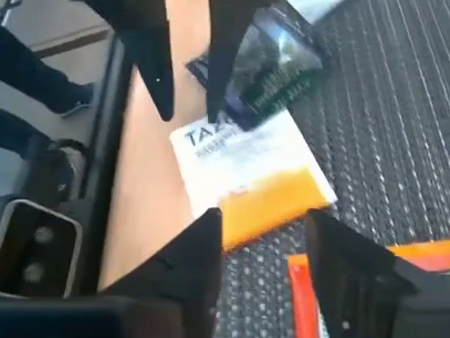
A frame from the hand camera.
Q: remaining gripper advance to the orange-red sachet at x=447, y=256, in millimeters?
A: 23mm
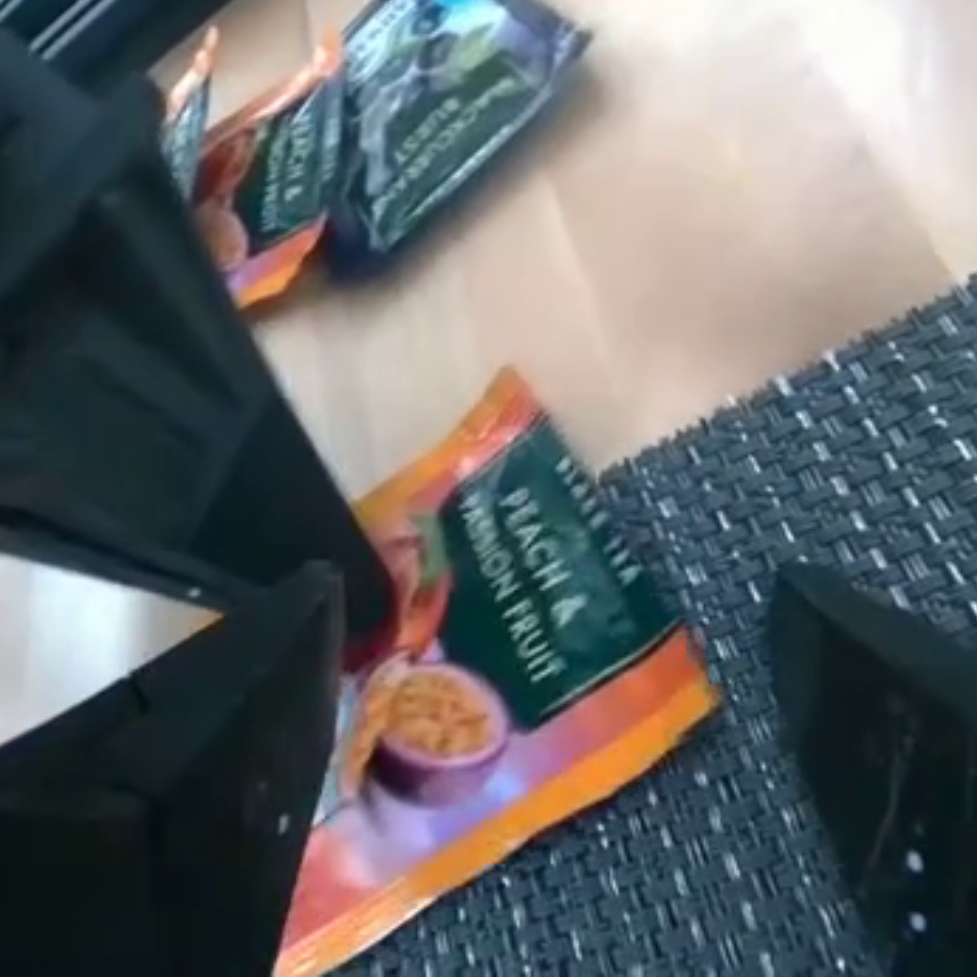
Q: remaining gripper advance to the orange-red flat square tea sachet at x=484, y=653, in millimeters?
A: 13mm
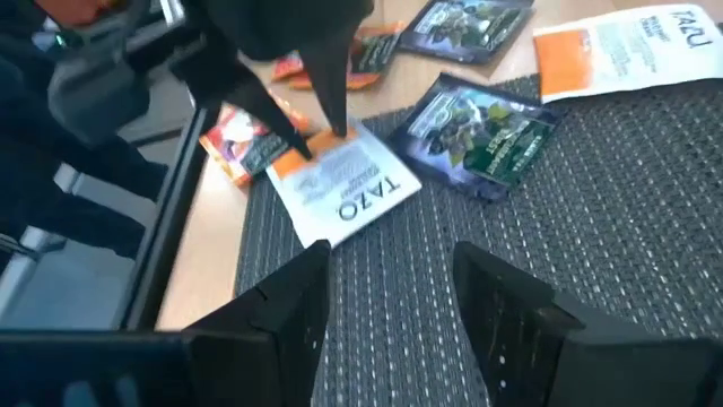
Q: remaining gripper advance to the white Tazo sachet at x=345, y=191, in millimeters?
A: 103mm
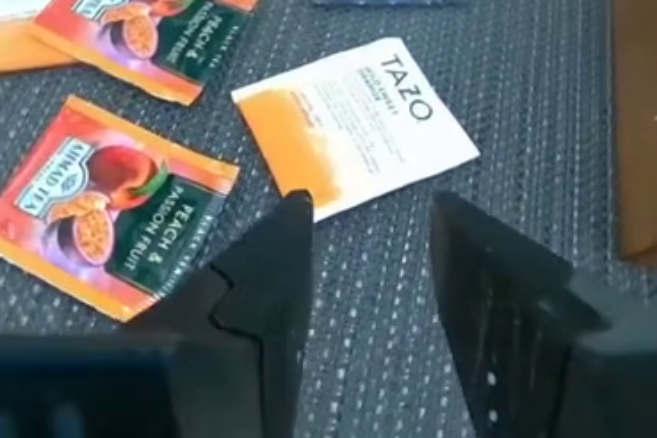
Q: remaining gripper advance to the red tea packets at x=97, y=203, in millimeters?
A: 90mm
